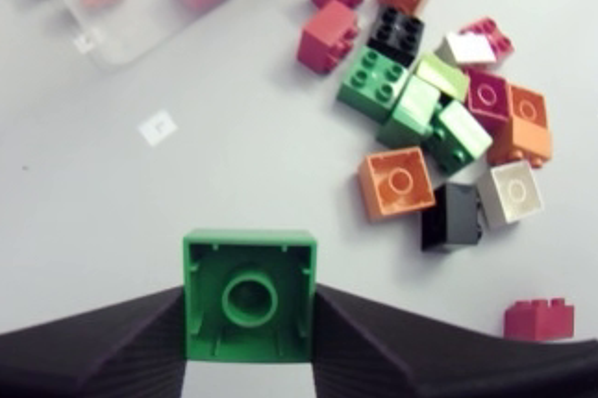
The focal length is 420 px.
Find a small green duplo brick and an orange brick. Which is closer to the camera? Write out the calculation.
Small green duplo brick: at (247, 267), depth ≈ 10.4 cm
Orange brick: at (395, 174), depth ≈ 20.7 cm
Compare the depths: 10.4 < 20.7
Closer to the camera: small green duplo brick
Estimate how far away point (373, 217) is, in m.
0.210
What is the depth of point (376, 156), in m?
0.205
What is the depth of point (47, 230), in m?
0.215
